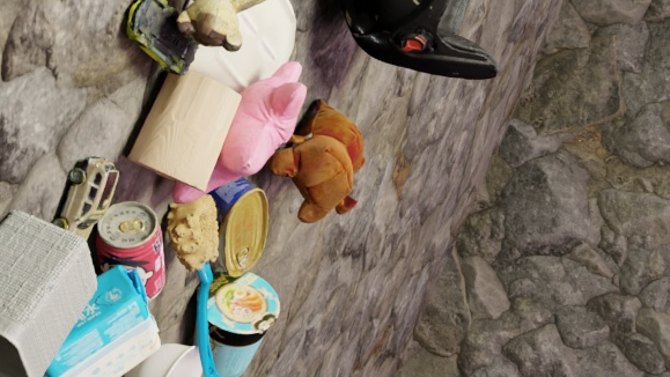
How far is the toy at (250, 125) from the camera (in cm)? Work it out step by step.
Edges: (291, 61), (192, 201)
Real size ≈ 18.3 cm
Size in pixels = √((291 − 192)² + (201 − 61)²) = 171 px
Focal length ≈ 1060 px
Distance = focal length × real size / size in pixels = 1060 × 18.3 / 171 = 113.4 cm
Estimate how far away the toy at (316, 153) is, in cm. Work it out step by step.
Edges: (361, 133), (298, 218)
Real size ≈ 14.4 cm
Size in pixels = √((361 − 298)² + (218 − 133)²) = 106 px
Distance = focal length × real size / size in pixels = 1060 × 14.4 / 106 = 144.0 cm
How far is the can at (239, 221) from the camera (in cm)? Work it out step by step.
Edges: (236, 180), (249, 271)
Real size ≈ 11.4 cm
Size in pixels = √((249 − 236)² + (271 − 180)²) = 92 px
Distance = focal length × real size / size in pixels = 1060 × 11.4 / 92 = 131.3 cm
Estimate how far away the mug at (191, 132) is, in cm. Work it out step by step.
Edges: (211, 78), (163, 176)
Real size ≈ 11.2 cm
Size in pixels = √((211 − 163)² + (176 − 78)²) = 109 px
Distance = focal length × real size / size in pixels = 1060 × 11.2 / 109 = 108.9 cm
